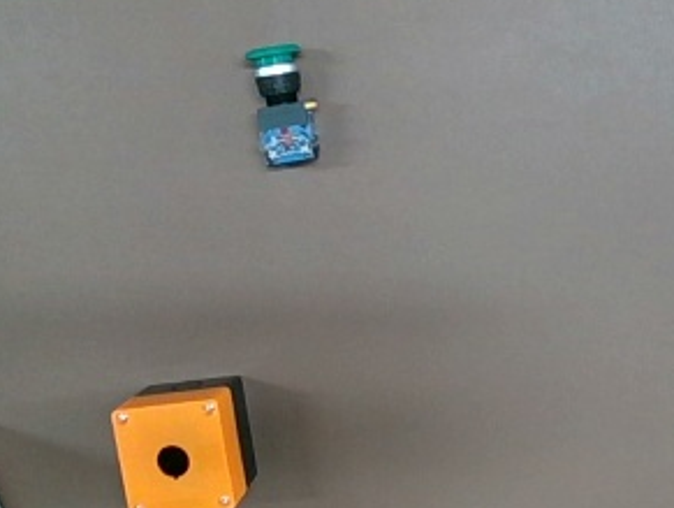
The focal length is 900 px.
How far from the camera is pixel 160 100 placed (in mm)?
646

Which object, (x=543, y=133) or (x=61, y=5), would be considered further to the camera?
(x=61, y=5)

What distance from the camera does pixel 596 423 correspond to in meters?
0.623

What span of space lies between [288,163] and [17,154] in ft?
0.632

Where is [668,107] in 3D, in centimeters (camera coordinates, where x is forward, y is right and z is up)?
(58.5, 22.5, 10.0)

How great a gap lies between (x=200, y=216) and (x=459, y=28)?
223mm

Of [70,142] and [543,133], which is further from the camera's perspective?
[70,142]

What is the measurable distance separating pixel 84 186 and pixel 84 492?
0.743ft

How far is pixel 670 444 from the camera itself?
0.615 meters

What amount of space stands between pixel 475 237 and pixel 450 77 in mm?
111

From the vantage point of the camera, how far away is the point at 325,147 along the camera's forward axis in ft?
2.069

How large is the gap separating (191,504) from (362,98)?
0.296 m

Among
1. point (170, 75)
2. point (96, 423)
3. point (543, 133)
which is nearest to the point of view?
point (543, 133)

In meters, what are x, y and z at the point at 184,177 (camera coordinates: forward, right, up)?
(0.651, -0.104, 0.053)

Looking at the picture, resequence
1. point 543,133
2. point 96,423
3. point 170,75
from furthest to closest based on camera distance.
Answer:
point 96,423, point 170,75, point 543,133

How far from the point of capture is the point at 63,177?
0.666 metres

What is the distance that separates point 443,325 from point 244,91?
0.213 metres

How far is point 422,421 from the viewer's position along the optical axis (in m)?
0.645

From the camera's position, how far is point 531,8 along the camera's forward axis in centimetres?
59.3

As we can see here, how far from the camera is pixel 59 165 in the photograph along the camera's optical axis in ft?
2.181

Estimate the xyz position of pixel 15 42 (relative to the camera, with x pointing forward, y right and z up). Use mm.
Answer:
(658, -219, 145)

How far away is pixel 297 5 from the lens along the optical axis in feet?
2.037

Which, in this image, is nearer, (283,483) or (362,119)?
(362,119)
